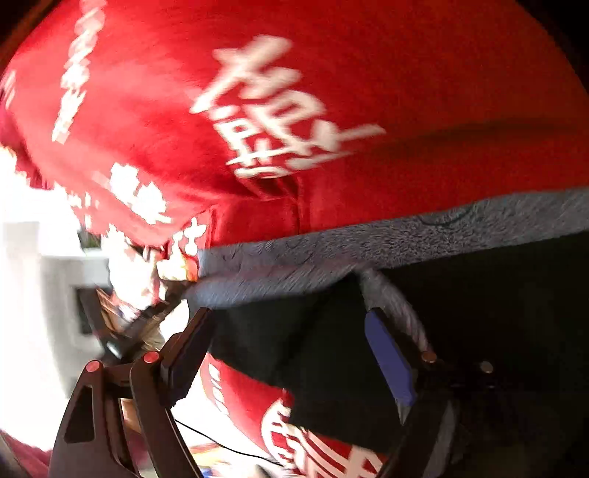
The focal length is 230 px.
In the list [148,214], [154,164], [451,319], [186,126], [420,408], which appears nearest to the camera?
[420,408]

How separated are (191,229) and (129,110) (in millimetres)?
271

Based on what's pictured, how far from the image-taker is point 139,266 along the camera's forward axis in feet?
2.67

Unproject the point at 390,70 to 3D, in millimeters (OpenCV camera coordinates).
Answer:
(53, -95, 82)

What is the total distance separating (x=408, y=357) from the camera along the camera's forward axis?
0.07 m

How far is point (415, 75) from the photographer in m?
0.08

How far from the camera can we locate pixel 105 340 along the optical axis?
0.516 feet

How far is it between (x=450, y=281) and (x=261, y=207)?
20.7 cm

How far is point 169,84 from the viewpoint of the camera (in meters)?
0.12

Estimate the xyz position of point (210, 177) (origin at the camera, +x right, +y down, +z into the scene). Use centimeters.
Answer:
(-8.6, -8.0, 22.8)

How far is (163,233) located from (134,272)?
1.743ft

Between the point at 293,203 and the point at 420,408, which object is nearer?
the point at 420,408

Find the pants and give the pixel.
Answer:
[491, 306]

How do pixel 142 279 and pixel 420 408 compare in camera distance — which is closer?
pixel 420 408

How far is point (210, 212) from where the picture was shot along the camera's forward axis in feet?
1.05

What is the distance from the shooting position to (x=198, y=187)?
243 millimetres

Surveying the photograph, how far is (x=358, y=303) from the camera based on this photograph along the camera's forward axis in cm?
16.8

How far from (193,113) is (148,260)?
82.3cm
